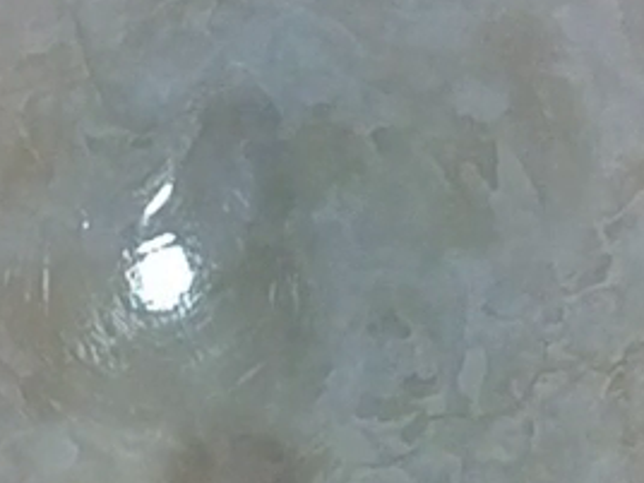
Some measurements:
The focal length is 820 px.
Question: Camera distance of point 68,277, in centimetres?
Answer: Close to 21.3 cm.

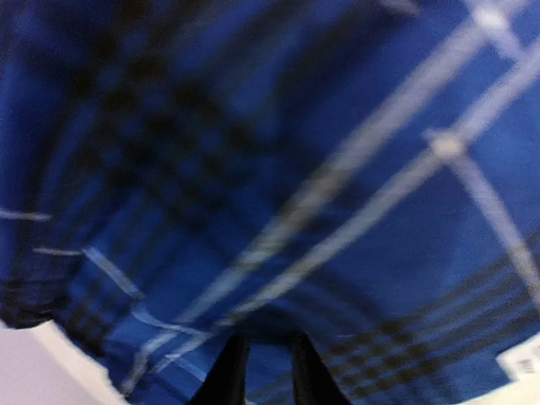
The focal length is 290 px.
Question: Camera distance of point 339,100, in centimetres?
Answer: Close to 6.4 cm.

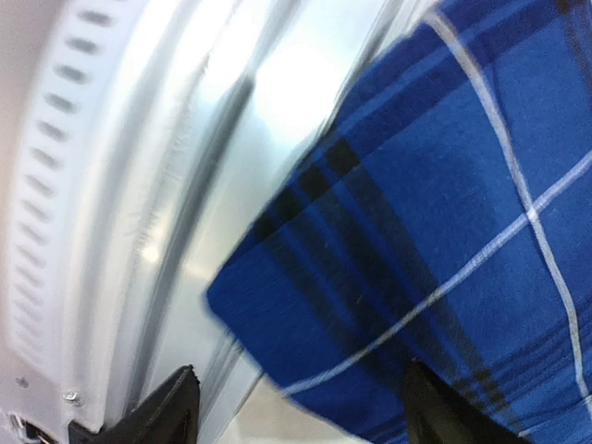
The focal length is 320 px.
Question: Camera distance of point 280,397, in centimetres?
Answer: Close to 10.7 cm.

